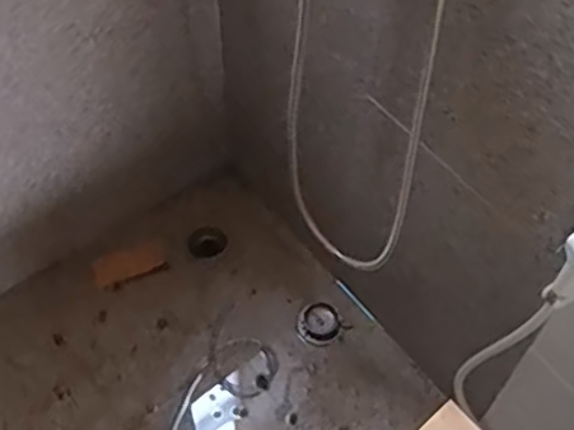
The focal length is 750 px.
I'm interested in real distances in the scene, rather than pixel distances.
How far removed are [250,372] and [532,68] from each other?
915mm

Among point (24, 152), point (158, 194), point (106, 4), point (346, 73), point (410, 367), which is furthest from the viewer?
point (158, 194)

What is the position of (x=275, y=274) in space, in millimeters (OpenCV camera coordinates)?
(-25, 127, 1622)

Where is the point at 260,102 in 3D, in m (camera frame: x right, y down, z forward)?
(-0.055, -0.232, 1.554)

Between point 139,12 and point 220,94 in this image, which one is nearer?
point 139,12

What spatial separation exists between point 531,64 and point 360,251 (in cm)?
65.0

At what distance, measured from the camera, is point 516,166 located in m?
0.929

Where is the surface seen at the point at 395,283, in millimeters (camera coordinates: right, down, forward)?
(212, 134, 1471)

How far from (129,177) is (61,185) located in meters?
0.156

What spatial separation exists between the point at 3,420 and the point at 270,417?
522mm

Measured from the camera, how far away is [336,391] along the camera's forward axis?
148.2 cm

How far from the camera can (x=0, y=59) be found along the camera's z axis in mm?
1191

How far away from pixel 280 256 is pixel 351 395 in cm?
34.0

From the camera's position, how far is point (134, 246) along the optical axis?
5.461 ft

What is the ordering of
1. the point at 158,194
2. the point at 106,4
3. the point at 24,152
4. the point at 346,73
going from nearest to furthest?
the point at 346,73, the point at 106,4, the point at 24,152, the point at 158,194

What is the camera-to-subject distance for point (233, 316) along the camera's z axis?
157.7 centimetres

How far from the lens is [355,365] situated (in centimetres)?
151.4

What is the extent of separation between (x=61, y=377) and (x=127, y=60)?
652mm

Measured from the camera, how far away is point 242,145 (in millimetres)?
1650

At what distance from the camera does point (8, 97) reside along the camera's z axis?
4.114 ft

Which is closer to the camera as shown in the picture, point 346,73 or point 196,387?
point 346,73

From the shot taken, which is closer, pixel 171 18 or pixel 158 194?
pixel 171 18

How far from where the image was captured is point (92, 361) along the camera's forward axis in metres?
1.554
